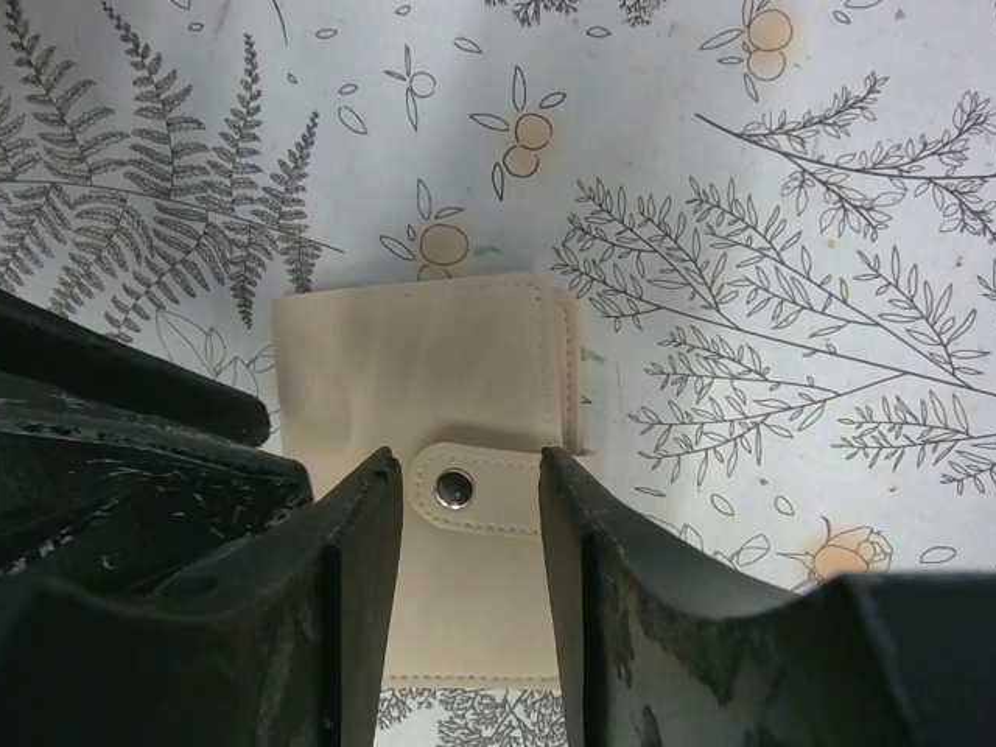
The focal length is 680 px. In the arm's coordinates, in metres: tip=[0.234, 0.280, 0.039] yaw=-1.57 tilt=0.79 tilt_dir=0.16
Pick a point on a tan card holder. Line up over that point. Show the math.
Tan card holder: at (427, 366)
Spot straight below the gripper: (479, 452)
Error right in the picture ≈ -0.014 m
Error up in the picture ≈ 0.020 m
Picture right, in the arm's axes = (cos(yaw), sin(yaw)) = (cos(-1.57), sin(-1.57)) = (0.001, -1.000)
Picture up, in the arm's axes = (-sin(yaw), cos(yaw)) = (1.000, 0.001)
Move = error right × picture right + error up × picture up = -0.014 × (0.001, -1.000) + 0.020 × (1.000, 0.001) = (0.020, 0.014) m
Goal = tip + move = (0.234, 0.280) + (0.020, 0.014) = (0.254, 0.294) m
Length of the move = √(0.020² + 0.014²) = 0.024 m
Lined up already (within 0.02 m)? 0.024 ≥ 0.02, so no
